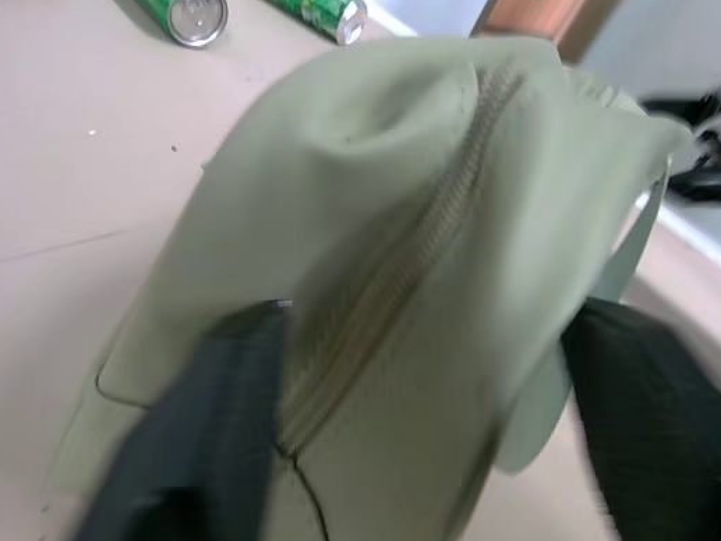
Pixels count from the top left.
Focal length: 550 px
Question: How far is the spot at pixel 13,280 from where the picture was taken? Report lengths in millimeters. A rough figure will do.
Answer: Around 213 millimetres

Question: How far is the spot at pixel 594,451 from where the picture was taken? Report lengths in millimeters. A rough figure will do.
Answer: Around 81 millimetres

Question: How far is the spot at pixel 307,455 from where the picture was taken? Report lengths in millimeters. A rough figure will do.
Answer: Around 109 millimetres

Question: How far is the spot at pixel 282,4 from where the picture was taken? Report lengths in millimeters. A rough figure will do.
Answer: Around 608 millimetres

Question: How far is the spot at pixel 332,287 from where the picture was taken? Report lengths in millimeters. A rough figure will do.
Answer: Around 106 millimetres

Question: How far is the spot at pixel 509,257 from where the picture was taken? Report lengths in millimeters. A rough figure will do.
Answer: Around 88 millimetres

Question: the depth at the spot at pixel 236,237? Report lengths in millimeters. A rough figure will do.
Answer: Around 101 millimetres

